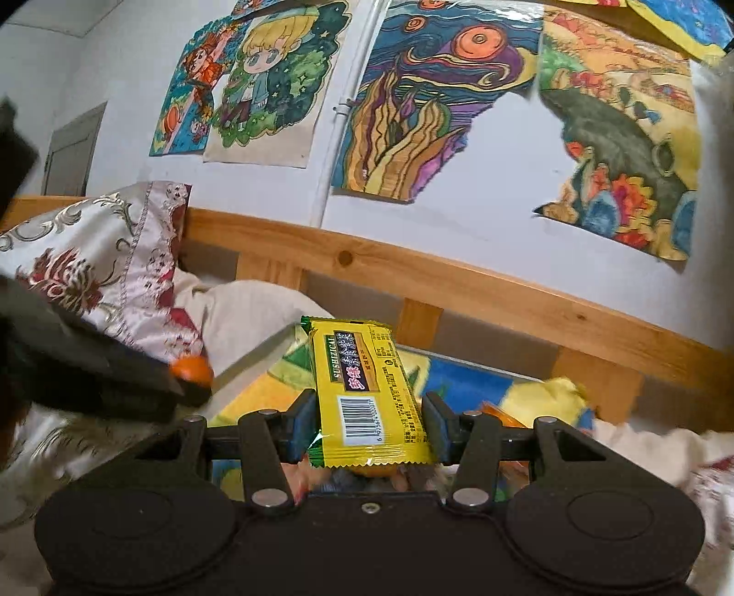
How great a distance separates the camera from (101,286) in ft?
1.131

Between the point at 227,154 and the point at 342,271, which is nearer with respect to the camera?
the point at 342,271

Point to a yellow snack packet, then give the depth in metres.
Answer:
(367,389), 0.153 metres

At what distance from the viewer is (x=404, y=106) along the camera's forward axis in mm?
428

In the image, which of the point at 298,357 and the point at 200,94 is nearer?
the point at 298,357

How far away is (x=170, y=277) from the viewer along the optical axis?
424 mm

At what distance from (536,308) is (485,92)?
1.003 ft

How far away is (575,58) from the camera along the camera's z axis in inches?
12.58

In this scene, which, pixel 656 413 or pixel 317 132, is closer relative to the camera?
pixel 656 413

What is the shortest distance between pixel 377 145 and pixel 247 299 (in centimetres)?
28.3

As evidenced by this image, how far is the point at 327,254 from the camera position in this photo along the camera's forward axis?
43.0 centimetres

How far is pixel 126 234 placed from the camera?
377 millimetres

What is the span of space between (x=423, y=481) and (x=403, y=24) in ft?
2.026

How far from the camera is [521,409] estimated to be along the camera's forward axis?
1.088ft

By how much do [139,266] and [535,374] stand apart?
21.18 inches

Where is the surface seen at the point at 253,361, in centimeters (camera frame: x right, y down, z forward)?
(-13.2, 5.0, 36.9)

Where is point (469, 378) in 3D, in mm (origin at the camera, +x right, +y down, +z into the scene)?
(108, 68, 365)

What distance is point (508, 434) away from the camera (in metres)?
0.091
